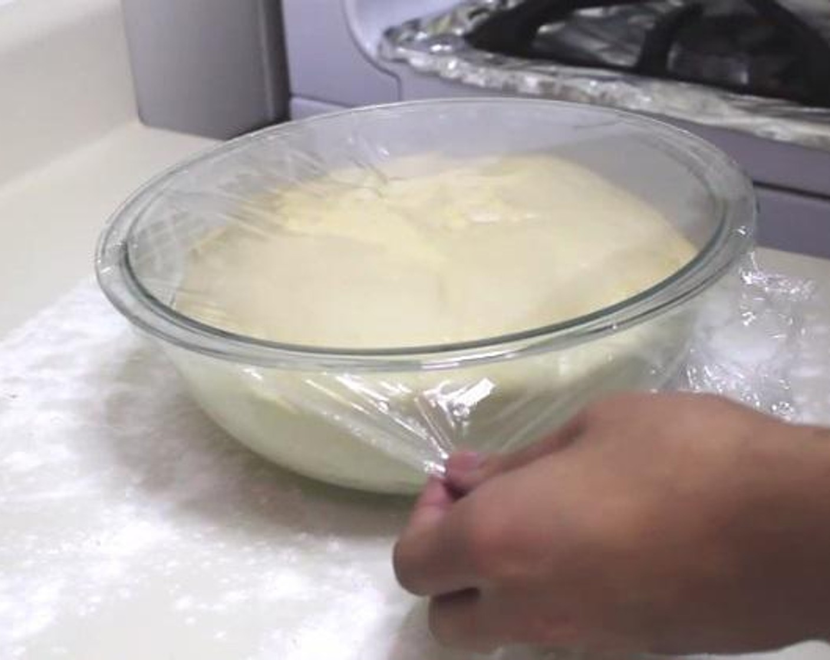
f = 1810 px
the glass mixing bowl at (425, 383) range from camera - 76.2 centimeters
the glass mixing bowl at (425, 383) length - 27.0 centimeters
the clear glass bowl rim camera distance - 74.6 centimeters
